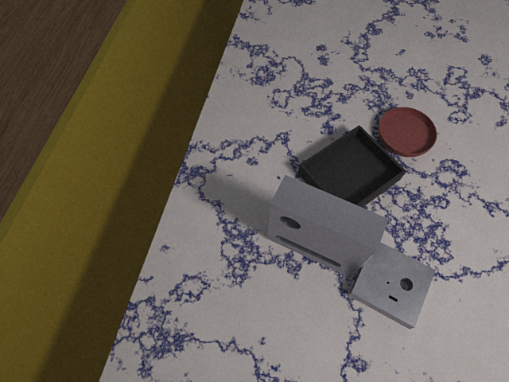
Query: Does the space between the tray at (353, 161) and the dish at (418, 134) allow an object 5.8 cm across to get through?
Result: No
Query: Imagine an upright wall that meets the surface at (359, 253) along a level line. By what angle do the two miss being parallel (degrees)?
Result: 0 degrees
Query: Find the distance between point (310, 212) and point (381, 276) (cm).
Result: 22.1 cm
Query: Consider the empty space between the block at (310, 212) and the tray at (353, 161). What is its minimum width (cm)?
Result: 4.0 cm
